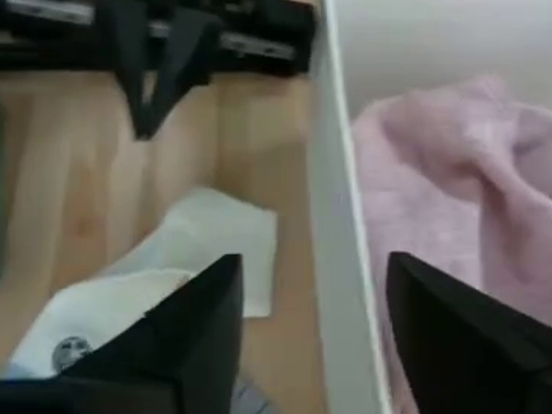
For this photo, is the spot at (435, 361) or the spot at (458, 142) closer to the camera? the spot at (435, 361)
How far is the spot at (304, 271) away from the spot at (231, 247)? 7.1 cm
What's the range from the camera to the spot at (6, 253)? 42.3 cm
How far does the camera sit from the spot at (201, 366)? 7.1 cm
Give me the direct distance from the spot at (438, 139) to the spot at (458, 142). 1.2 cm
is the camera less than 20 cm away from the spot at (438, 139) nope
